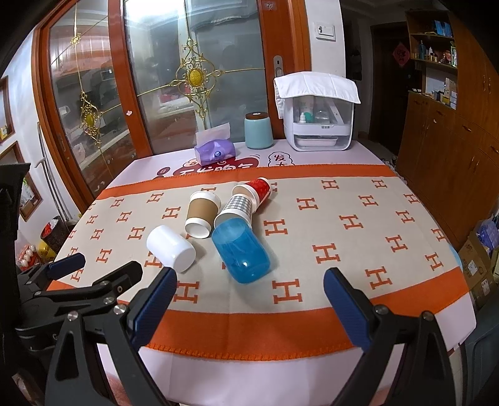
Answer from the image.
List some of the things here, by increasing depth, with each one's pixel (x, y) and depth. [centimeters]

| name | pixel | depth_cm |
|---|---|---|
| blue plastic cup | [243, 255] | 29.6 |
| white cup | [173, 251] | 31.2 |
| gray checkered paper cup | [239, 205] | 36.9 |
| brown paper cup | [204, 206] | 38.9 |
| red paper cup | [258, 190] | 41.5 |
| white cloth | [297, 84] | 50.4 |
| white storage box | [316, 109] | 58.0 |
| purple tissue pack | [213, 151] | 64.4 |
| light blue canister | [258, 135] | 68.3 |

